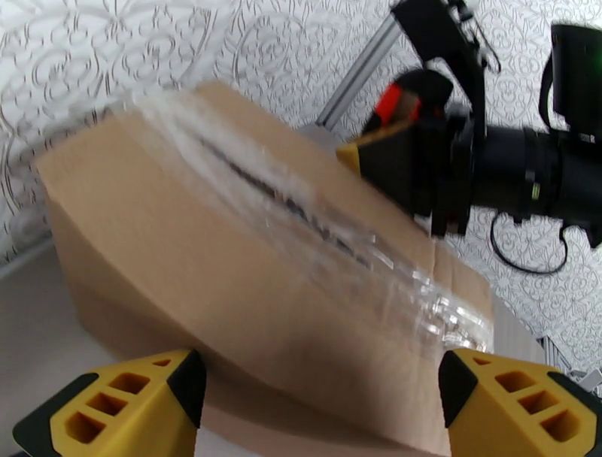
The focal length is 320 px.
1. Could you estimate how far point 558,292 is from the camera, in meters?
0.529 m
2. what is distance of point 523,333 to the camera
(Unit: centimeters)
51.0 cm
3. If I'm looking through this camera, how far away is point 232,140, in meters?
0.145 m
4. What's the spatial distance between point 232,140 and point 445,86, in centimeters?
13.2 cm
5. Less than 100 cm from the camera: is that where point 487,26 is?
yes
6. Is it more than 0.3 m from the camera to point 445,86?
no
